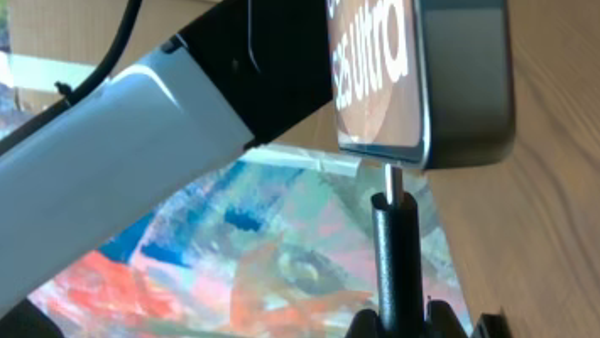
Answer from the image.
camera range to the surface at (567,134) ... 18 inches
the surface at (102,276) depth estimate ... 41 inches
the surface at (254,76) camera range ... 9 inches
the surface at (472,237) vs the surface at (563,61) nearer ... The surface at (563,61)
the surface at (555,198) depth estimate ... 18 inches
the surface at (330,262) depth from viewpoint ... 39 inches
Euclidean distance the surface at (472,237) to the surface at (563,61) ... 10 inches
